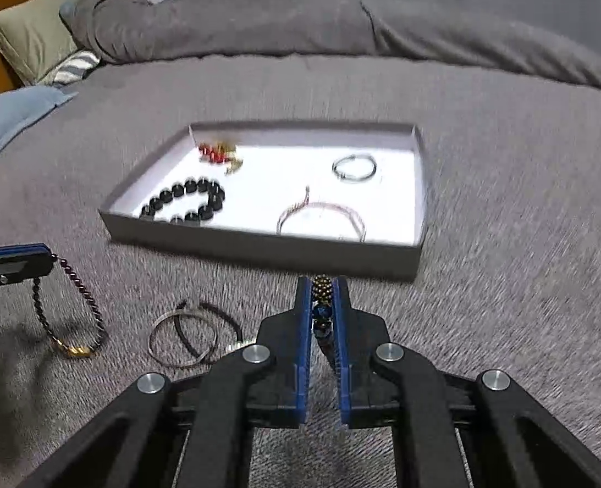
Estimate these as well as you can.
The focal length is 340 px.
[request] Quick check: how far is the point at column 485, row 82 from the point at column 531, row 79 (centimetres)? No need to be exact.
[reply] It's about 15 centimetres.
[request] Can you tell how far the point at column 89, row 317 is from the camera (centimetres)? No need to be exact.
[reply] Maybe 23 centimetres.
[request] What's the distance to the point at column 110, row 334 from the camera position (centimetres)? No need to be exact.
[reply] Depth: 22 centimetres.
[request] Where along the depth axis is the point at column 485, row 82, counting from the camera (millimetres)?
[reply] Depth: 531 millimetres.
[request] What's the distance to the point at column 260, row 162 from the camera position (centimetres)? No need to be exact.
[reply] Its depth is about 38 centimetres.
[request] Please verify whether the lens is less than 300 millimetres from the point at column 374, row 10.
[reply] No.
